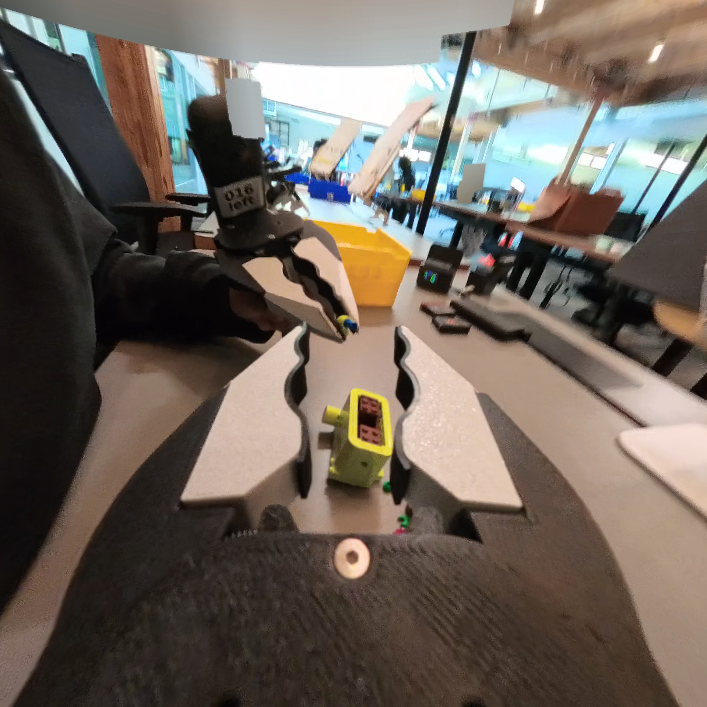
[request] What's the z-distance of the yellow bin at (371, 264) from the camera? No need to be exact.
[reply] 49 cm
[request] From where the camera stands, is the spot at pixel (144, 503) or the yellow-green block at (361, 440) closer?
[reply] the spot at pixel (144, 503)
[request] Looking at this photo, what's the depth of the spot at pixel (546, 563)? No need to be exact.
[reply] 5 cm
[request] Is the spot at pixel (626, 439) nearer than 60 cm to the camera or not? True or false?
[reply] true
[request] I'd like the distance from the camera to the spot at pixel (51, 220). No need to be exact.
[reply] 20 cm
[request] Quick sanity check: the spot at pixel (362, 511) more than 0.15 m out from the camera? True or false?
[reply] true
